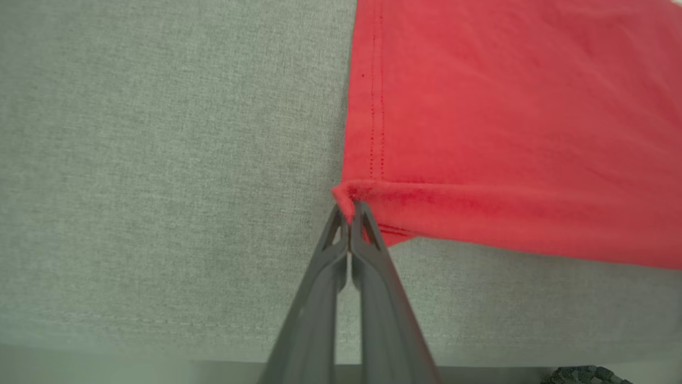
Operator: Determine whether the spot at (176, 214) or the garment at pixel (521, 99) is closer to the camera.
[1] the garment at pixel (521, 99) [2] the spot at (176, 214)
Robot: [2] the spot at (176, 214)
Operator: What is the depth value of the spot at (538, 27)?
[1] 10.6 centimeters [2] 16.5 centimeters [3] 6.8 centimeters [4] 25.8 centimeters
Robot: [2] 16.5 centimeters
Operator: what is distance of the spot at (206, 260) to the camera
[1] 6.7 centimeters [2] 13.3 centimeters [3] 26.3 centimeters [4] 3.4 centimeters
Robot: [2] 13.3 centimeters
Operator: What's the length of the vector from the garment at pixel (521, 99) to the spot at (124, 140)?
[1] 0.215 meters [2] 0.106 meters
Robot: [1] 0.215 meters
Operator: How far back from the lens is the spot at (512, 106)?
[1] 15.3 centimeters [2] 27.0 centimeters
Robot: [1] 15.3 centimeters
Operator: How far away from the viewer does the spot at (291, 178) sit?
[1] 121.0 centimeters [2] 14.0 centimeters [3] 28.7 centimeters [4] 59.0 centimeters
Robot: [2] 14.0 centimeters
